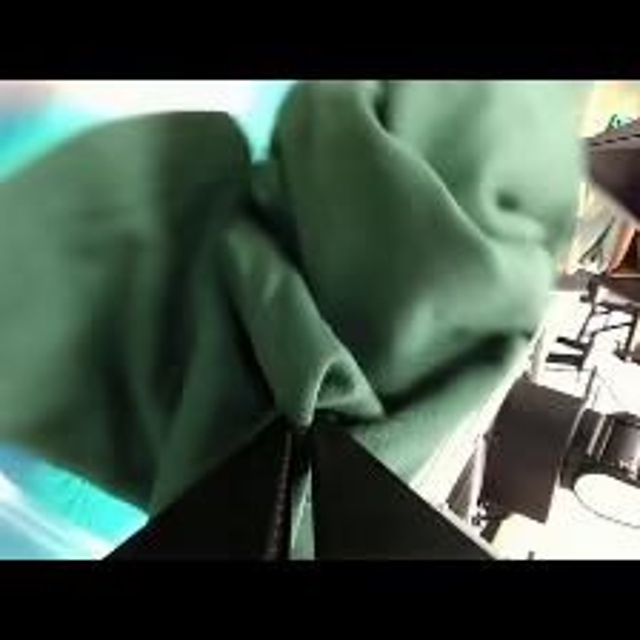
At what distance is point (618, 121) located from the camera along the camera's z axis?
0.678 metres

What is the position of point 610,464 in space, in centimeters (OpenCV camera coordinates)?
(28.5, 12.2, 62.7)

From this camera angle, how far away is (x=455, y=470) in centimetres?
62.1

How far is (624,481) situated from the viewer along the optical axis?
607 mm

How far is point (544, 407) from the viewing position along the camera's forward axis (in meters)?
0.670

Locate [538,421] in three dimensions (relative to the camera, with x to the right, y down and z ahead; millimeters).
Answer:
(233, 88, 665)

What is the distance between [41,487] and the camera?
0.761ft

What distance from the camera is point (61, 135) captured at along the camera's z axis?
20.1cm

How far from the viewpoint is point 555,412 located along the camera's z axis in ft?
2.174

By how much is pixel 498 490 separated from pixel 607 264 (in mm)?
316

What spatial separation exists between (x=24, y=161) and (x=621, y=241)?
0.763 meters

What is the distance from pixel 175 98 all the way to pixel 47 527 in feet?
0.509

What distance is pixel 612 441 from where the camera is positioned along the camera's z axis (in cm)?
64.2

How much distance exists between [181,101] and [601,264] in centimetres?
72.6

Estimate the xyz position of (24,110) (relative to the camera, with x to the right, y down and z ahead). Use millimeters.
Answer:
(-75, -61, 189)

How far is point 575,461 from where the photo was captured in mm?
647

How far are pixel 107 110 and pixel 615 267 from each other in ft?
2.494

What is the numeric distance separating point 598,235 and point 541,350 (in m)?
0.151
